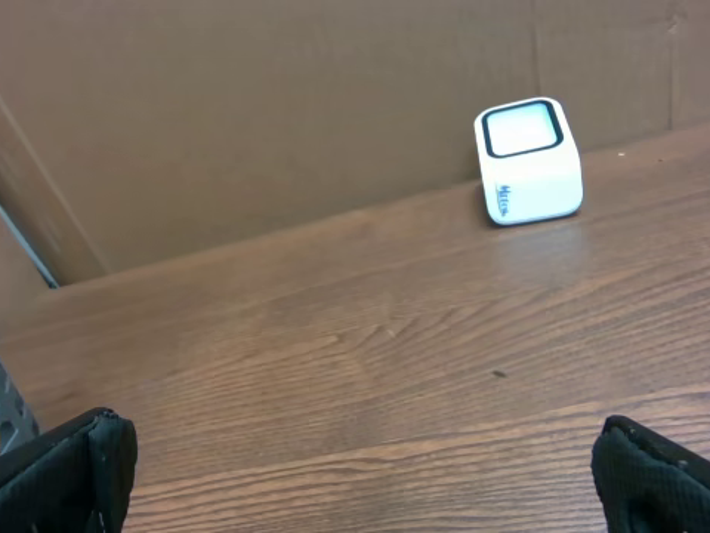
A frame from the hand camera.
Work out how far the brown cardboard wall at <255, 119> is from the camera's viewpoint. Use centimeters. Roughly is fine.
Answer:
61 cm.
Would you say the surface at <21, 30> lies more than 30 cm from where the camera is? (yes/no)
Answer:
Yes.
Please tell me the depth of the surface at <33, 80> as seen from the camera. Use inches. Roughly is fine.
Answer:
24 in.
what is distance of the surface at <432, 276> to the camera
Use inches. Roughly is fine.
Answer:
18 in.
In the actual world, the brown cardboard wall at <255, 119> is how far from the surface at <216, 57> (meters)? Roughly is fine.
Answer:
0.08 m.
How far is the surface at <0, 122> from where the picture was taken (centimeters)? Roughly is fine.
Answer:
64 cm.
